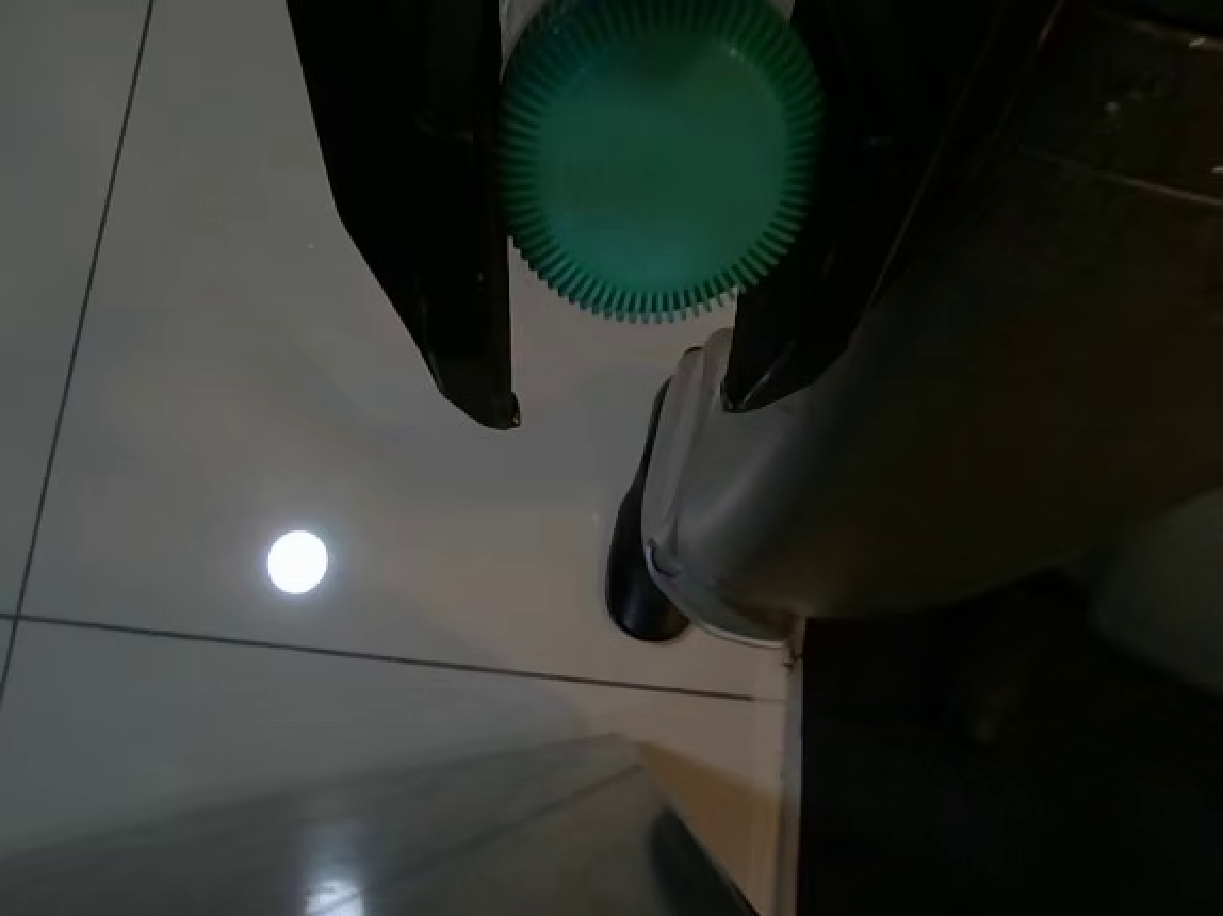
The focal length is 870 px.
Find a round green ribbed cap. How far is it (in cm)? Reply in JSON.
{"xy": [657, 118], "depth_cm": 7.6}
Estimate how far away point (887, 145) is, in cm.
7.3
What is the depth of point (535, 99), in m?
0.074
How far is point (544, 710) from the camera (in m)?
0.632
